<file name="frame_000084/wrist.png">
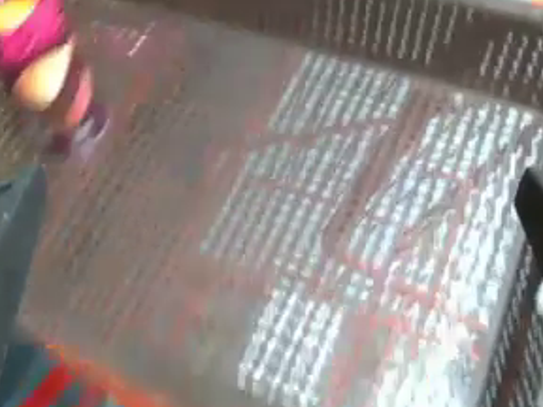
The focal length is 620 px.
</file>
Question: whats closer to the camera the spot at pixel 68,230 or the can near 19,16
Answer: The can near 19,16.

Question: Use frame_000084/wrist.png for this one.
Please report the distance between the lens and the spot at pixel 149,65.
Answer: 0.573 metres.

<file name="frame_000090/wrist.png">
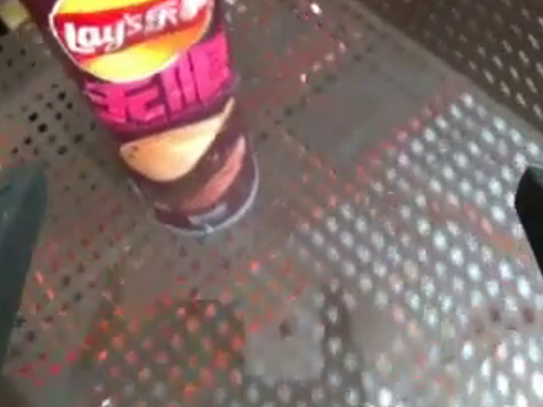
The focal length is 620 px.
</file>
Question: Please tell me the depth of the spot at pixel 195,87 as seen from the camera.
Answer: 0.213 metres.

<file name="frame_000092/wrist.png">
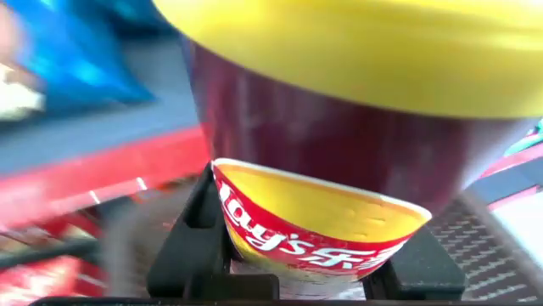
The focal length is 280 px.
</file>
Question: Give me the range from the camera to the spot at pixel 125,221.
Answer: 0.284 metres.

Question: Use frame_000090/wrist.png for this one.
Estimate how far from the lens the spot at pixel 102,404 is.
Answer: 0.310 metres.

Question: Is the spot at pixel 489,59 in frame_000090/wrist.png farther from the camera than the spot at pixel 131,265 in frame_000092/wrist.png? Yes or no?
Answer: Yes.

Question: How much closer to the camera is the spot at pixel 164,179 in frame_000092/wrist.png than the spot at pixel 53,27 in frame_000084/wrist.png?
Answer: 0.125 metres.

